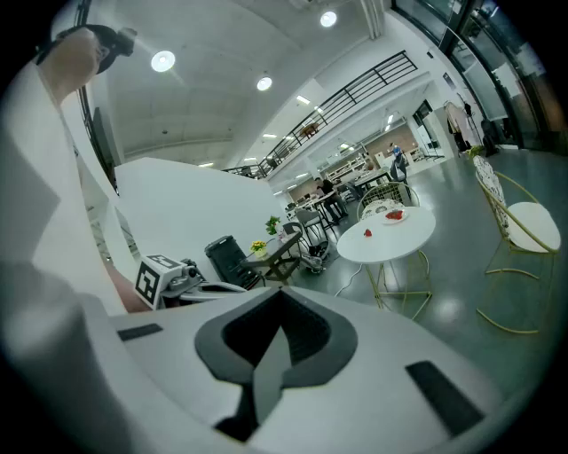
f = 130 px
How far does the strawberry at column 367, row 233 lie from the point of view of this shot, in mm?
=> 597 millimeters
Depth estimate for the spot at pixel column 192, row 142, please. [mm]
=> 4509 millimeters
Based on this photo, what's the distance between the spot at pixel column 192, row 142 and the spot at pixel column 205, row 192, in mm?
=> 3722 millimeters
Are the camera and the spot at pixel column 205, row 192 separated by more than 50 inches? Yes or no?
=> yes
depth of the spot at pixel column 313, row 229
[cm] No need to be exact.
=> 319 centimeters
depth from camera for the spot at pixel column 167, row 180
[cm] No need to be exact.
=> 234 centimeters
